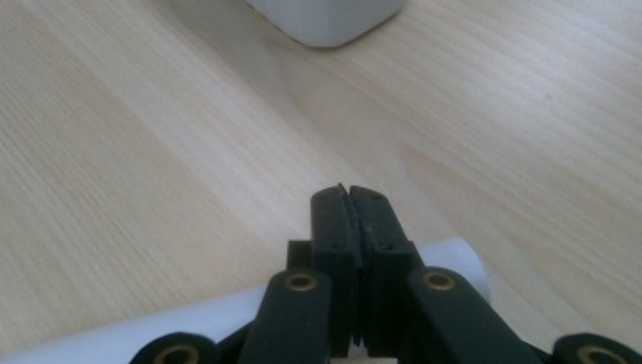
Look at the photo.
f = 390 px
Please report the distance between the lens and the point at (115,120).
16.5 centimetres
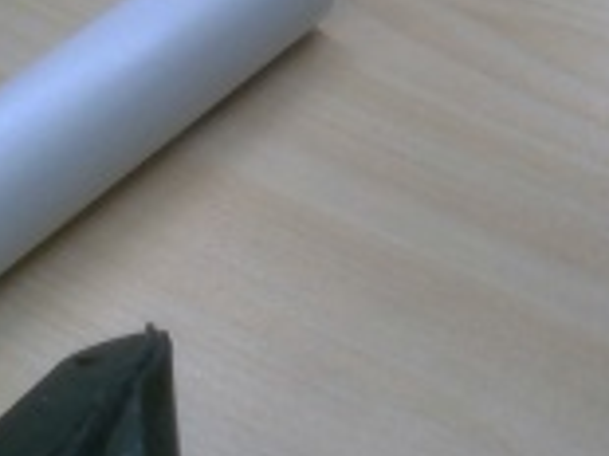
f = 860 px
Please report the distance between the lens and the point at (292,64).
19.1 centimetres
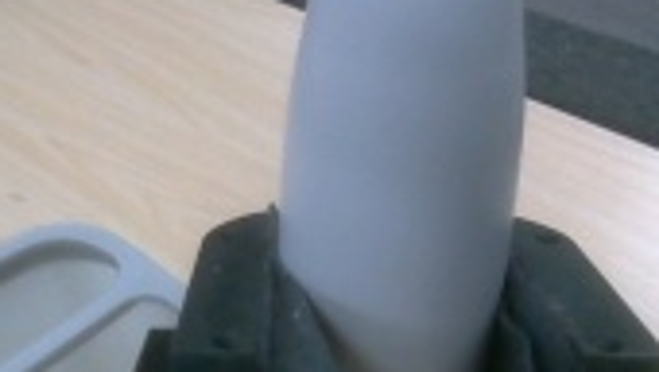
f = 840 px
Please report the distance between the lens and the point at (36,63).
47.5 centimetres
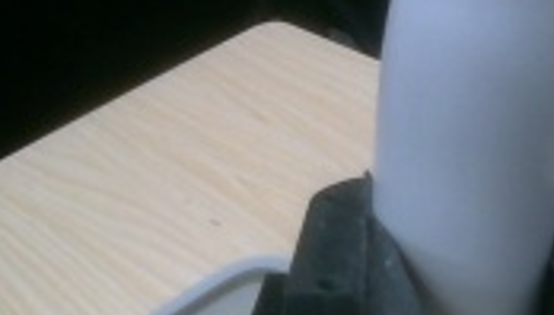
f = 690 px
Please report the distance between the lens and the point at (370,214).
9.3 centimetres
